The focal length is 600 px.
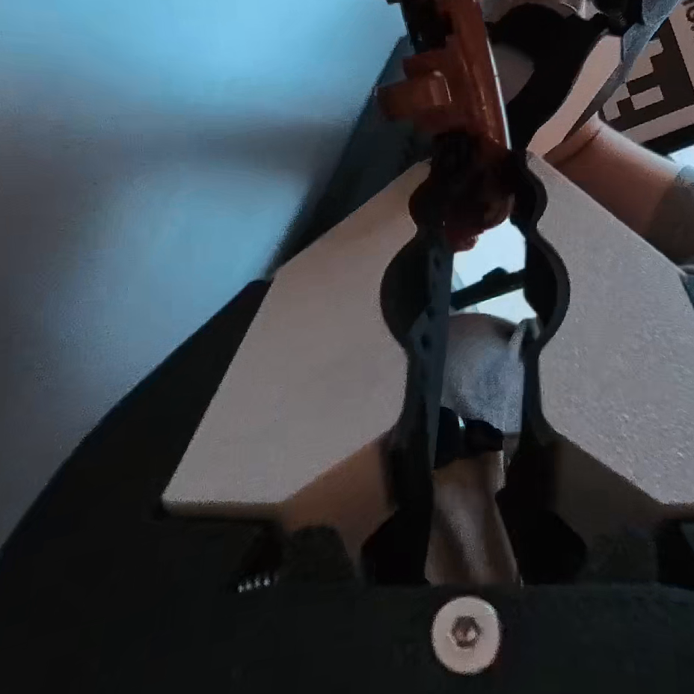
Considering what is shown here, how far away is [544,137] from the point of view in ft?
0.60

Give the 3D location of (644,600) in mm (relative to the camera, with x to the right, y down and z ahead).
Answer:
(26, 22, 54)

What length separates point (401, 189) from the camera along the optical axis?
11.5 centimetres

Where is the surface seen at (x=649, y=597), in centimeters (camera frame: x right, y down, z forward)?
(2.7, 2.2, 5.4)

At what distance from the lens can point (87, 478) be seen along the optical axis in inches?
3.13

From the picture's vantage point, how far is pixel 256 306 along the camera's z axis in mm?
96

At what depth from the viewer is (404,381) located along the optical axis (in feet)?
0.27

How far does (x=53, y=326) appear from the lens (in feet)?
0.50

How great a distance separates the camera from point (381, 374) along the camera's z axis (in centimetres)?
8.3

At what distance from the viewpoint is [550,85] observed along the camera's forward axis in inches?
7.16

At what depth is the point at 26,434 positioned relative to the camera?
0.14m

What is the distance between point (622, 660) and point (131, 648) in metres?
0.04

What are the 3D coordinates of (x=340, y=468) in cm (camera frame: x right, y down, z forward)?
(0.0, 1.3, 7.4)
